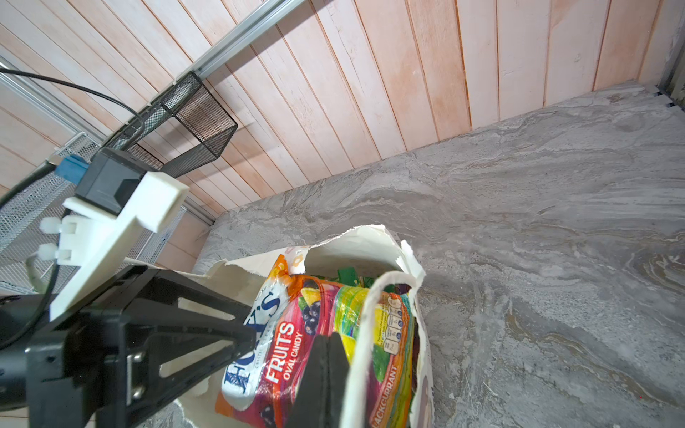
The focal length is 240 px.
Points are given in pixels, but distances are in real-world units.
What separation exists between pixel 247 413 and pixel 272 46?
1.741 feet

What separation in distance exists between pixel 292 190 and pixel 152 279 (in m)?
0.586

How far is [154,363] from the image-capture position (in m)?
0.146

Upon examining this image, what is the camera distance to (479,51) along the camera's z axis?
1.358 feet

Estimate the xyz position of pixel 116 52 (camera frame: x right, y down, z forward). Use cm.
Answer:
(-45.9, -32.6, 52.4)

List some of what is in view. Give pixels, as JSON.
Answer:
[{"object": "cord handle", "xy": [365, 343]}]

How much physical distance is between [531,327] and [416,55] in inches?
17.13

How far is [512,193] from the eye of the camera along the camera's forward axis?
1.304 ft

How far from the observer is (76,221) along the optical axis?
136 mm

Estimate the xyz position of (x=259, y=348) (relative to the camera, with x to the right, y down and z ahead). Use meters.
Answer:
(-0.051, 0.100, 0.184)

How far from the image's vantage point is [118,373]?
12.8 centimetres

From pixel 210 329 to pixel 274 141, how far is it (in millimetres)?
544

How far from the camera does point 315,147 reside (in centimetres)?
62.5

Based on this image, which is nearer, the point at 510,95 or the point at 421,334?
the point at 421,334

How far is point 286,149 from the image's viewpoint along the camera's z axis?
2.124ft

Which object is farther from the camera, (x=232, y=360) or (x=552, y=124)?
(x=552, y=124)

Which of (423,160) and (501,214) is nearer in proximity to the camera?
(501,214)

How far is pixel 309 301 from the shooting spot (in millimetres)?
189
